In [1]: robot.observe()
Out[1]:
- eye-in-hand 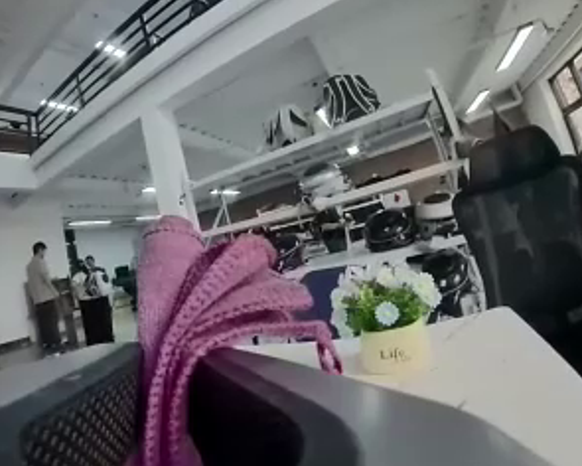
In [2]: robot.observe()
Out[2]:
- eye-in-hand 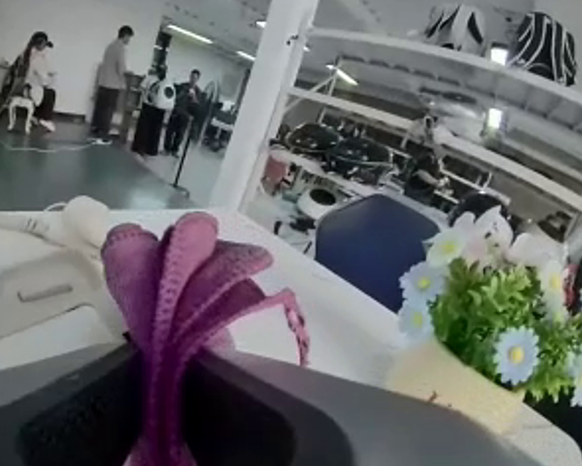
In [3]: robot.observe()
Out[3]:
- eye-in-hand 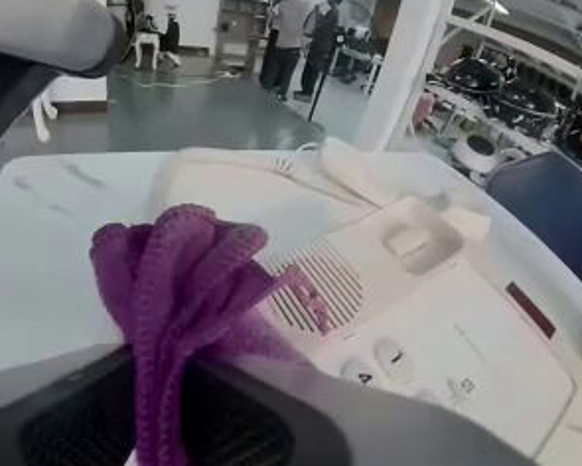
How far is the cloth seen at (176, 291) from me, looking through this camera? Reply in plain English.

From where the picture was taken, the cloth seen at (176, 291) is about 0.09 m away.

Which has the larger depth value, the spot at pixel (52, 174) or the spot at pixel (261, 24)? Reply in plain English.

Seen from the camera, of the spot at pixel (52, 174) and the spot at pixel (261, 24) the further one is the spot at pixel (261, 24).

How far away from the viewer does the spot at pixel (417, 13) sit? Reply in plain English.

Along the camera's viewing axis, the spot at pixel (417, 13) is 1.61 m out.

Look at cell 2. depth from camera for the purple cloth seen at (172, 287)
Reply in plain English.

In camera coordinates, the purple cloth seen at (172, 287) has a depth of 0.09 m.

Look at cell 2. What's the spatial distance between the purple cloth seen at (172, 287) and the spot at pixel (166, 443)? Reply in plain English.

A string stretched from the purple cloth seen at (172, 287) to the spot at pixel (166, 443) would measure 0.06 m.

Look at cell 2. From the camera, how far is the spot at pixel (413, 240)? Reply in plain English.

Relative to the camera, the spot at pixel (413, 240) sits at a depth of 1.02 m.

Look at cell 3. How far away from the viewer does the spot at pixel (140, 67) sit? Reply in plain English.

In camera coordinates, the spot at pixel (140, 67) has a depth of 3.02 m.

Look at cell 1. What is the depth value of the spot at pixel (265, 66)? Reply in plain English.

Judging by eye, the spot at pixel (265, 66) is 2.68 m from the camera.

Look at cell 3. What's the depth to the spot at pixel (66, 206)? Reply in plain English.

The distance from the camera to the spot at pixel (66, 206) is 0.19 m.

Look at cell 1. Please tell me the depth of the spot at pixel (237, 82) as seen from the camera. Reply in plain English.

The range from the camera to the spot at pixel (237, 82) is 2.80 m.

